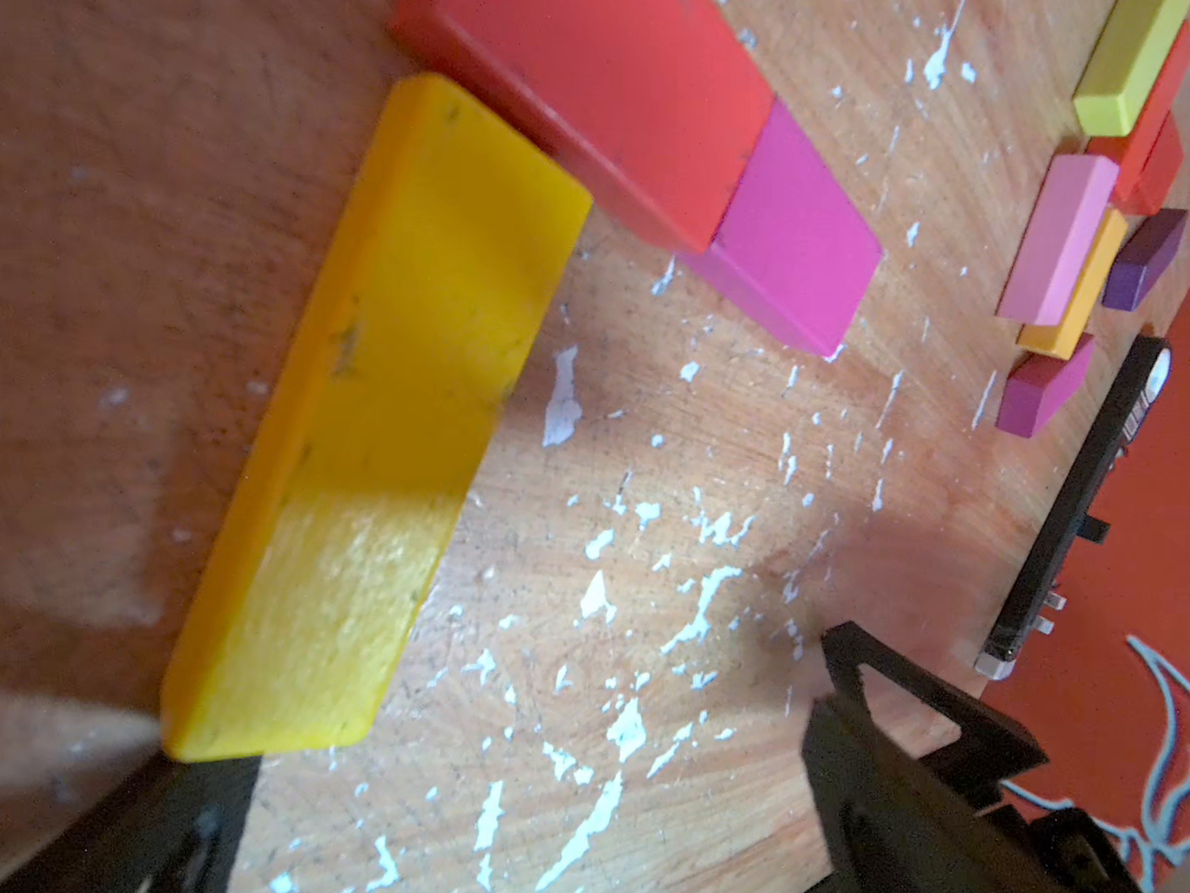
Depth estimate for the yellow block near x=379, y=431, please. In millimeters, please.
78 mm.
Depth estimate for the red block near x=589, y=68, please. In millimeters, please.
78 mm.
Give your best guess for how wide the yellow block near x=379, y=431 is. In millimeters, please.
30 mm.
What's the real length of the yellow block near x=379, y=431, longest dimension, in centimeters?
9.0 cm.
